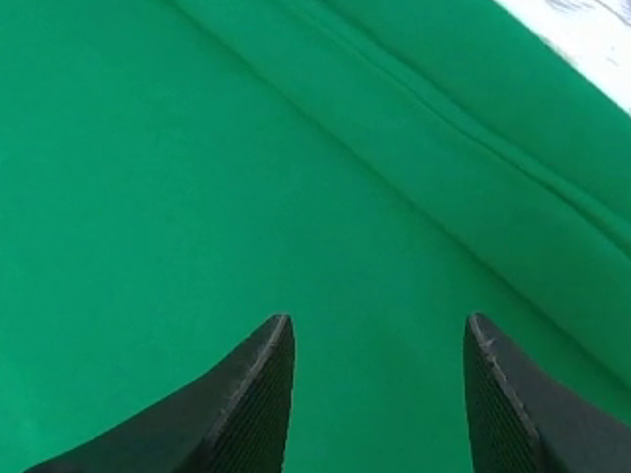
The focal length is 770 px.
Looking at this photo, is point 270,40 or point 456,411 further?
point 270,40

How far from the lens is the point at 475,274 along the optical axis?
0.757 ft

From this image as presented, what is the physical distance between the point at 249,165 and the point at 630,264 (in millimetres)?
123

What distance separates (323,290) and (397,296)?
2.4cm

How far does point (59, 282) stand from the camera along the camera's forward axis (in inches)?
10.79

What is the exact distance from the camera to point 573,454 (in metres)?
0.079

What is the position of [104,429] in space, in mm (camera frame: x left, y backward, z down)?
(71, -267, 65)

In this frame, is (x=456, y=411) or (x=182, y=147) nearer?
(x=456, y=411)

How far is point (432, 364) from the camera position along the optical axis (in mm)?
234

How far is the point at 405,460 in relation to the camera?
236 millimetres

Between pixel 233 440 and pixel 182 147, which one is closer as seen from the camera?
pixel 233 440

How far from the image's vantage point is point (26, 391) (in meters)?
0.277

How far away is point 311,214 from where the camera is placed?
9.73 inches

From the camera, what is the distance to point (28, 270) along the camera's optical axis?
0.278 metres

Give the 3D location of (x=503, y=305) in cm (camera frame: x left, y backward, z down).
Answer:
(-5.7, -22.8, 2.1)

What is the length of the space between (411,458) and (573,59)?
0.131 m

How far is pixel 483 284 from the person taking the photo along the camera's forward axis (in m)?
0.230

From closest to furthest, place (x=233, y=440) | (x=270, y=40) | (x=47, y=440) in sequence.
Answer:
(x=233, y=440), (x=270, y=40), (x=47, y=440)

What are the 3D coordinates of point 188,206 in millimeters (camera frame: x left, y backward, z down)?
(42, -260, -10)

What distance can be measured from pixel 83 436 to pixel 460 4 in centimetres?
19.0

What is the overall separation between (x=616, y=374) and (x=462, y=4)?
120mm

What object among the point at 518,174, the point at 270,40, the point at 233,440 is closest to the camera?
the point at 233,440

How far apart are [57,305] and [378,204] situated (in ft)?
0.389
